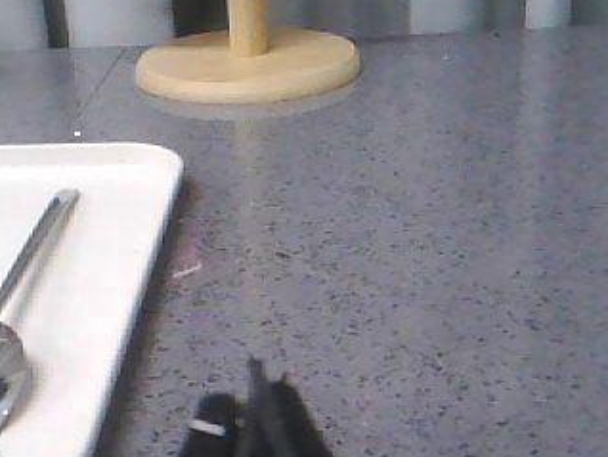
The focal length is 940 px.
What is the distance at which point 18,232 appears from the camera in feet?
1.291

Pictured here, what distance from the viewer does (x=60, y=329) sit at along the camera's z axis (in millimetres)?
321

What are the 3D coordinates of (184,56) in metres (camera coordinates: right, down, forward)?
(-0.080, -0.116, 0.626)

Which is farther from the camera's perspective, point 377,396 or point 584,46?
point 584,46

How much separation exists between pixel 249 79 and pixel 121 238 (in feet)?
0.686

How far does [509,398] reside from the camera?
28.3cm

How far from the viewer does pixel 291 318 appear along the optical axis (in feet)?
1.074

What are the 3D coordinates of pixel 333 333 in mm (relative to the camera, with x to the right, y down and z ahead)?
(10, 35, 317)

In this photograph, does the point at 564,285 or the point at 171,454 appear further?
the point at 564,285

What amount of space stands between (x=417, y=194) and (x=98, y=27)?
368 millimetres

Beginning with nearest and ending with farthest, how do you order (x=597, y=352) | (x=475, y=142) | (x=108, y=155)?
1. (x=597, y=352)
2. (x=108, y=155)
3. (x=475, y=142)

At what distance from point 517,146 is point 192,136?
169 millimetres

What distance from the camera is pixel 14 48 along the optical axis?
70.6cm

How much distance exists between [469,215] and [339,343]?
0.115 metres

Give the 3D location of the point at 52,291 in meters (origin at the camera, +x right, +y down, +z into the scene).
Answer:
(-0.093, 0.024, 0.345)

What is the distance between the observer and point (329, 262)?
36.4 cm

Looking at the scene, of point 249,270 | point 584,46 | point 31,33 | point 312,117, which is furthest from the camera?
point 31,33

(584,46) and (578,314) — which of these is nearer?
(578,314)

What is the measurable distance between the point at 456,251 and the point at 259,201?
0.313 ft

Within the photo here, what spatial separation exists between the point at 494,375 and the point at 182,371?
9.6cm

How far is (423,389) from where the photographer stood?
28.8 cm

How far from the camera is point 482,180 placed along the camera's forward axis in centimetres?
43.8

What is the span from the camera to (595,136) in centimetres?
48.9
